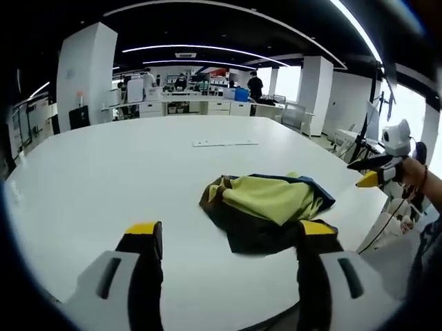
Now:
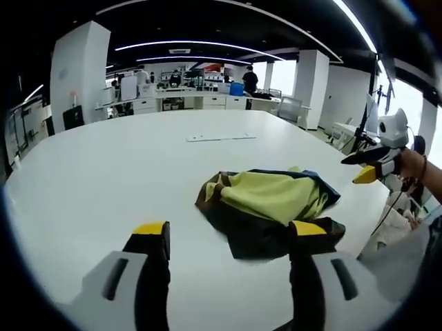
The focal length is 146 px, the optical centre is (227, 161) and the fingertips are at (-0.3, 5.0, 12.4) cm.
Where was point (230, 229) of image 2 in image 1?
[230, 226]
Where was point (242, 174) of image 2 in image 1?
[242, 178]
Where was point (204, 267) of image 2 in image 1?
[205, 260]
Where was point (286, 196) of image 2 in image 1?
[281, 199]
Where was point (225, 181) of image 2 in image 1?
[227, 183]
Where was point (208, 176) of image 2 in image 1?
[211, 180]
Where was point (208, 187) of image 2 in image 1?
[211, 189]
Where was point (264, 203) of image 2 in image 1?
[261, 205]
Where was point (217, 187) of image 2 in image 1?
[220, 189]
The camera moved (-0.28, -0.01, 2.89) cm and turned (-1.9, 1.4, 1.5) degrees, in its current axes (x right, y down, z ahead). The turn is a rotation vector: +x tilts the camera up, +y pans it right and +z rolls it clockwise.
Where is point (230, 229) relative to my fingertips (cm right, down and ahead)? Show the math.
In image 1: (230, 226)
Lens distortion: small
Without the rotation = (230, 226) rotated by (1.9, -1.4, -1.5) degrees = (228, 220)
Shift in y = 220 - 229 = -9 px, too small to triangulate
Estimated depth ≈ 22.5 cm
Right of the camera ≈ 0.6 cm
Down from the camera ≈ 11.2 cm
Offset = (right, down, depth) - fingertips = (0.6, 11.2, 22.5) - (-0.3, 5.0, 12.4) = (0.9, 6.2, 10.1) cm
Between the fingers? no
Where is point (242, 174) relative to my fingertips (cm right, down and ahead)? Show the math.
In image 1: (242, 178)
Lens distortion: small
Without the rotation = (242, 178) rotated by (1.9, -1.4, -1.5) degrees = (239, 173)
Shift in x = 239 - 242 = -3 px, too small to triangulate
Estimated depth ≈ 31.5 cm
Right of the camera = (x - centre x) * depth / focal length = (242 - 227) * 31.5 / 146 = 3.2 cm
Down from the camera = (y - centre y) * depth / focal length = (174 - 161) * 31.5 / 146 = 2.8 cm
Offset = (right, down, depth) - fingertips = (3.2, 2.8, 31.5) - (-0.3, 5.0, 12.4) = (3.5, -2.2, 19.1) cm
Between the fingers? no
